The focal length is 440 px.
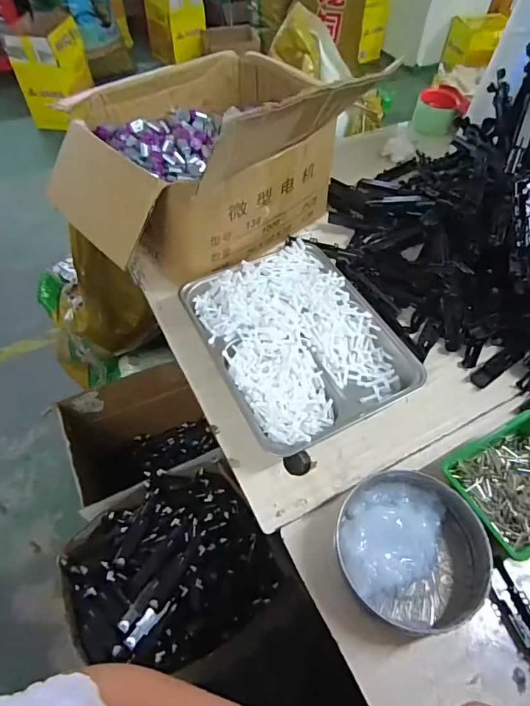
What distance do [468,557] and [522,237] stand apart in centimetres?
38.3

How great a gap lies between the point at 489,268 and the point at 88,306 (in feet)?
2.019

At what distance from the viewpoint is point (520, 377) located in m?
0.563

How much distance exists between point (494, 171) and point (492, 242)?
0.137 metres

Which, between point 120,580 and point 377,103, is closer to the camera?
point 120,580

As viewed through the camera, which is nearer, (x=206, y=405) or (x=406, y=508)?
(x=406, y=508)

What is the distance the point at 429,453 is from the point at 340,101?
411 millimetres

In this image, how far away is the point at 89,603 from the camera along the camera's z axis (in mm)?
696

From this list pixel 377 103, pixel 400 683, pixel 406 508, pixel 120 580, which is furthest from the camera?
pixel 377 103

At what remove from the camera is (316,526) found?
457 millimetres

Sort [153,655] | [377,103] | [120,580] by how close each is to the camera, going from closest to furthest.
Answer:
1. [153,655]
2. [120,580]
3. [377,103]

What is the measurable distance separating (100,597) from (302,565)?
43.8cm

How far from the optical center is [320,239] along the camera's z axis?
28.12 inches

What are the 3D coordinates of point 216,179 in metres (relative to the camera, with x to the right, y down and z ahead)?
(-0.053, -0.191, 0.484)

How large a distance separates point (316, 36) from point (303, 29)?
3.6 centimetres

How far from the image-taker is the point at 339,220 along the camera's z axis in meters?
0.765

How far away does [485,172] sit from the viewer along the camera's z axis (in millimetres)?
639

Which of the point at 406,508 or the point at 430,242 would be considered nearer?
the point at 406,508

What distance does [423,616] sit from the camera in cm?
40.6

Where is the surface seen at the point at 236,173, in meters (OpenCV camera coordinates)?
(-0.033, -0.209, 0.513)

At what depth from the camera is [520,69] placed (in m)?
0.643

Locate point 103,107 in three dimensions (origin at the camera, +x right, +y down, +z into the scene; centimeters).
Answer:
(-23.3, -35.4, 63.9)

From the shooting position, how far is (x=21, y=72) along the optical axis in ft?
6.631
